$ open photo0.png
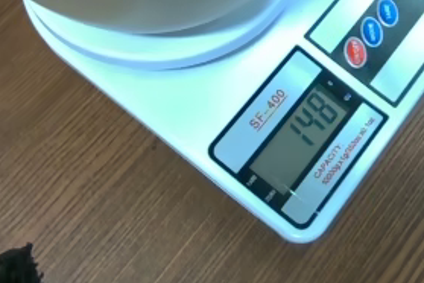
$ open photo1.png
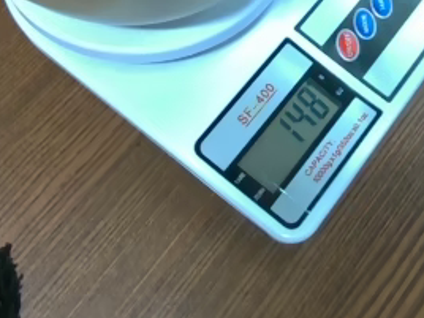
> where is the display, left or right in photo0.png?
right
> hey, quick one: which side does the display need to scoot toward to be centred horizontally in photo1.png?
left
